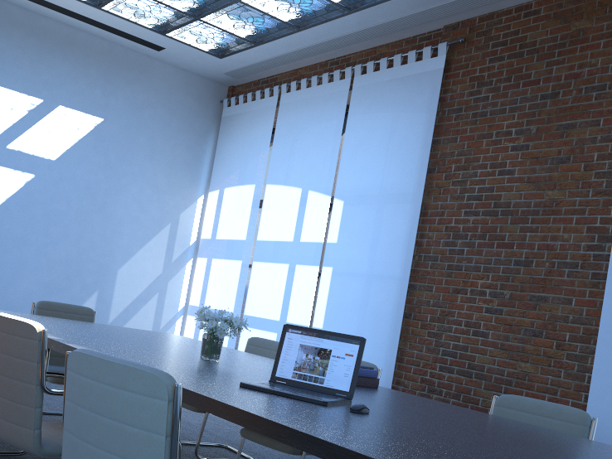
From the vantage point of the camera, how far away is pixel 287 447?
4160 millimetres

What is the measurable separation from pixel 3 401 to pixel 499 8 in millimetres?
5168

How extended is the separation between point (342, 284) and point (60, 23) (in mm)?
4466

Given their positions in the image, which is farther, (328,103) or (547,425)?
(328,103)

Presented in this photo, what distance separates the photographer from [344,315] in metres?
7.06

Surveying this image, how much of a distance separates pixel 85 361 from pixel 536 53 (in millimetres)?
4999

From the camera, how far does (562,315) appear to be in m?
5.37

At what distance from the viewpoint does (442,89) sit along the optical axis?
6.81 m

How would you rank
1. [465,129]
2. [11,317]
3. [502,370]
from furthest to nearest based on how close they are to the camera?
1. [465,129]
2. [502,370]
3. [11,317]

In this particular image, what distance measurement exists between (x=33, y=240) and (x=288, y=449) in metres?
5.21

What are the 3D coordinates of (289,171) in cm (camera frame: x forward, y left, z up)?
(827, 19, 65)

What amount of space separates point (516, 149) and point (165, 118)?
4809mm

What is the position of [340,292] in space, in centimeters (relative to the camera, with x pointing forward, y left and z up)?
(718, -34, -61)

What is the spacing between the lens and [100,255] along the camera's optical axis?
8755mm

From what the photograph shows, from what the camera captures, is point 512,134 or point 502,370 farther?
point 512,134

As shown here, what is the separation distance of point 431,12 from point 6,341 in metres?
4.95

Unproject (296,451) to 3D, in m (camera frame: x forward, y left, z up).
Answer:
(4.15, 0.05, -1.28)

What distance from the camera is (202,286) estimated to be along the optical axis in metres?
9.22

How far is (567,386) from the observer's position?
521 cm

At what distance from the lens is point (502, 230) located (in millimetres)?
5950

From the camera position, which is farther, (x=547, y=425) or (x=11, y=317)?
(x=547, y=425)

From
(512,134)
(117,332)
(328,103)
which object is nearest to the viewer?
(117,332)

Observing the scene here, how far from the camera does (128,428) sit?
198 centimetres
